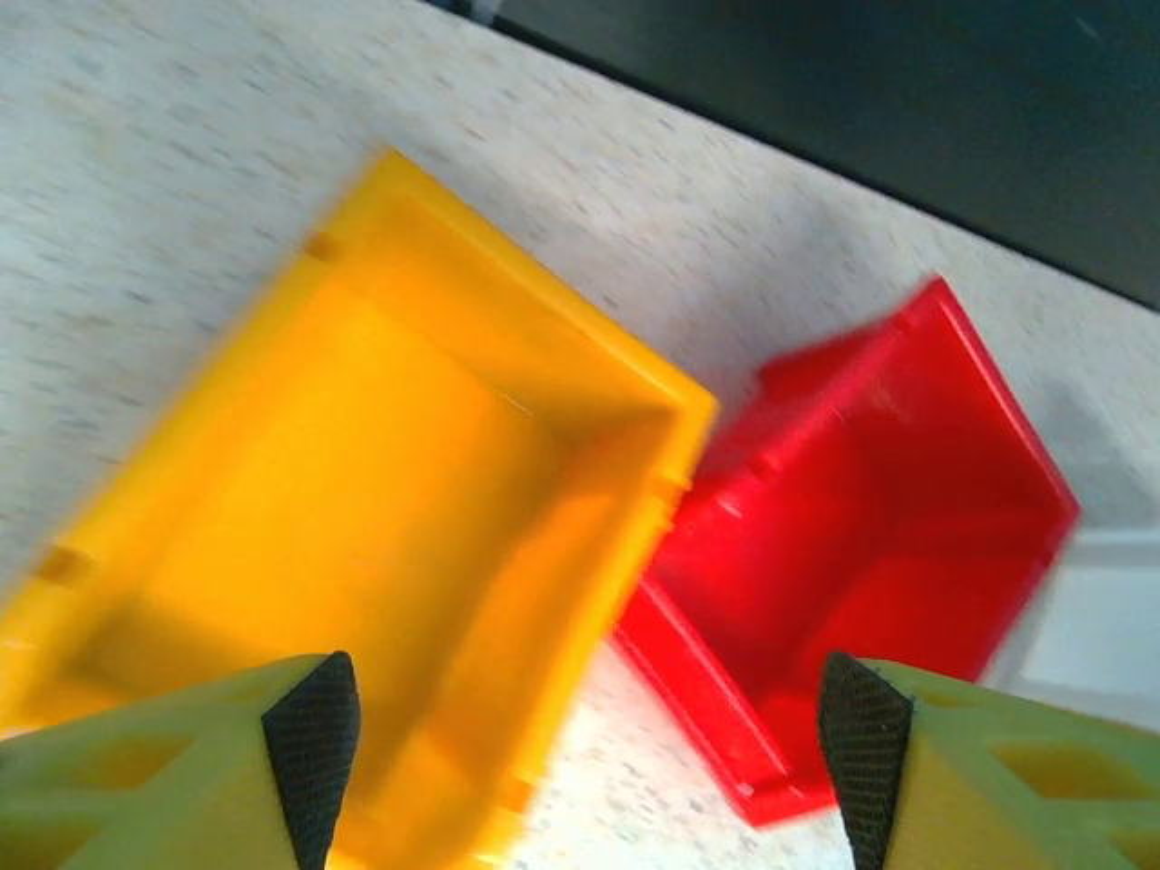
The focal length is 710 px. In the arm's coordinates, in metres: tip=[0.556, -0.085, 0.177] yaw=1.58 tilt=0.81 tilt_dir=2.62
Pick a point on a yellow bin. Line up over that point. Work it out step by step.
Yellow bin: at (363, 526)
Spot straight below the gripper: (367, 622)
Offset right in the image ≈ -0.004 m
Offset up in the image ≈ 0.031 m
Image right, in the arm's axes = (cos(yaw), sin(yaw)) = (cos(1.58), sin(1.58)) = (-0.009, 1.000)
Image up, in the arm's axes = (-sin(yaw), cos(yaw)) = (-1.000, -0.009)
Move = offset right × image right + offset up × image up = -0.004 × (-0.009, 1.000) + 0.031 × (-1.000, -0.009) = (-0.031, -0.004) m
Target = tip + move = (0.556, -0.085) + (-0.031, -0.004) = (0.525, -0.089) m
Length of the move = √((-0.031)² + (-0.004)²) = 0.031 m
Already lined up (within 0.02 m)? 0.031 ≥ 0.02, so no
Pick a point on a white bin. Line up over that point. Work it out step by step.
White bin: at (1110, 626)
Spot straight below the gripper: (367, 622)
Offset right in the image ≈ 0.368 m
Offset up in the image ≈ -0.010 m
Image right, in the arm's axes = (cos(yaw), sin(yaw)) = (cos(1.58), sin(1.58)) = (-0.009, 1.000)
Image up, in the arm's axes = (-sin(yaw), cos(yaw)) = (-1.000, -0.009)
Move = offset right × image right + offset up × image up = 0.368 × (-0.009, 1.000) + (-0.010) × (-1.000, -0.009) = (0.007, 0.368) m
Target = tip + move = (0.556, -0.085) + (0.007, 0.368) = (0.563, 0.283) m
Length of the move = √(0.007² + 0.368²) = 0.368 m
Already lined up (within 0.02 m)? 0.368 ≥ 0.02, so no
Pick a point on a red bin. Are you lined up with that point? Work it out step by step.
Red bin: at (870, 526)
Spot straight below the gripper: (367, 622)
Offset right in the image ≈ 0.233 m
Offset up in the image ≈ 0.039 m
Image right, in the arm's axes = (cos(yaw), sin(yaw)) = (cos(1.58), sin(1.58)) = (-0.009, 1.000)
Image up, in the arm's axes = (-sin(yaw), cos(yaw)) = (-1.000, -0.009)
Move = offset right × image right + offset up × image up = 0.233 × (-0.009, 1.000) + 0.039 × (-1.000, -0.009) = (-0.041, 0.233) m
Target = tip + move = (0.556, -0.085) + (-0.041, 0.233) = (0.515, 0.148) m
Length of the move = √((-0.041)² + 0.233²) = 0.237 m
Lined up (within 0.02 m)? 0.237 ≥ 0.02, so no
